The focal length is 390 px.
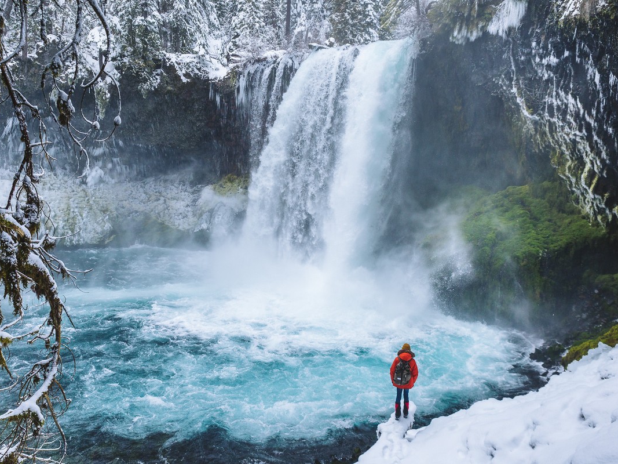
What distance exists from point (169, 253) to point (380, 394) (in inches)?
728

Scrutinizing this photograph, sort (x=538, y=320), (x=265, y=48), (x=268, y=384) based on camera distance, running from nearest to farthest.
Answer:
(x=268, y=384)
(x=538, y=320)
(x=265, y=48)

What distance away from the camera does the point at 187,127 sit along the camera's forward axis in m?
24.3

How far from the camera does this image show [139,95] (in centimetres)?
2273

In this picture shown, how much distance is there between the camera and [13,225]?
245 centimetres

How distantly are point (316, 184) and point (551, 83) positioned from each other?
10214 millimetres

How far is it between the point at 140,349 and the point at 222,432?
5.22 meters

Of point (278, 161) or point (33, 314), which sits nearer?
point (33, 314)

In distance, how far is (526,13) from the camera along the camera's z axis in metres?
12.7

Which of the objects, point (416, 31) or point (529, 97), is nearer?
point (529, 97)

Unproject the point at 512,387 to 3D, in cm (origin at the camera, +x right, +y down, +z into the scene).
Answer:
(511, 389, 977)

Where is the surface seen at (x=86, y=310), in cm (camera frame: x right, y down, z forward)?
(-900, 315, 1545)

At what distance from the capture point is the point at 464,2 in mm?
14674

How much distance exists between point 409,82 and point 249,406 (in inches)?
560

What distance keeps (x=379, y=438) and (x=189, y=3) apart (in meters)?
27.1

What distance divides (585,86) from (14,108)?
13716 mm

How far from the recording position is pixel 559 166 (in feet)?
42.3

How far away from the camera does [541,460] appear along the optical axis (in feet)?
13.8

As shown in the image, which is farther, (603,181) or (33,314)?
(33,314)

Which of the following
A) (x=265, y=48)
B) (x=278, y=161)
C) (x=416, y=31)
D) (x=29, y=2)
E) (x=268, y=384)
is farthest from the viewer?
(x=265, y=48)

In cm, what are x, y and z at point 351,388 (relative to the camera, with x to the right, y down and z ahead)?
(110, 410, 1011)

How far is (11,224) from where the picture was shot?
245cm

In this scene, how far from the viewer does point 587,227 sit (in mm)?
11996
